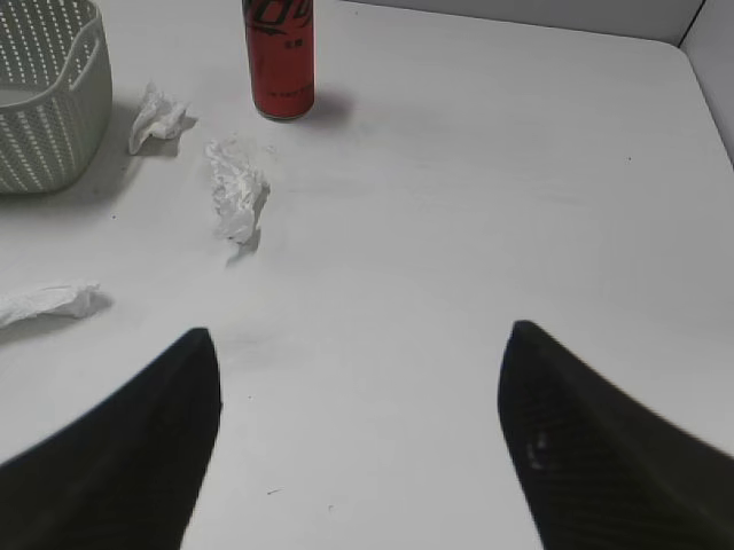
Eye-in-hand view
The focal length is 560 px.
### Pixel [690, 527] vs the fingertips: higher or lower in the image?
lower

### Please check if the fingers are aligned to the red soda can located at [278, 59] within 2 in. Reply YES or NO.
NO

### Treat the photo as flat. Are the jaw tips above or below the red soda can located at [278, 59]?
below

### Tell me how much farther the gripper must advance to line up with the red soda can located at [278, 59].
36.4 cm

